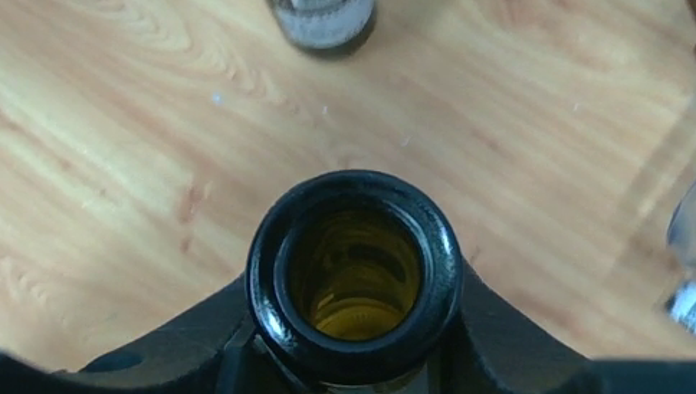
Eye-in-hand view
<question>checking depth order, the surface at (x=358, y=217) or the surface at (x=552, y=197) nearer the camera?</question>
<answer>The surface at (x=358, y=217).</answer>
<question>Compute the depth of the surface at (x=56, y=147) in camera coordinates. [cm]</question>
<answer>47.9cm.</answer>
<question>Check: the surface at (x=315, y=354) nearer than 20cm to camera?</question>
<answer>Yes.</answer>
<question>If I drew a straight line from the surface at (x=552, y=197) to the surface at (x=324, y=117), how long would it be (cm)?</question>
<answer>17.4cm.</answer>
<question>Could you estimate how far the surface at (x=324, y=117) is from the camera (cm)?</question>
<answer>45.6cm.</answer>
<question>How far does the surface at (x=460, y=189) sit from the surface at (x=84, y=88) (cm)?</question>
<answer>29.7cm.</answer>
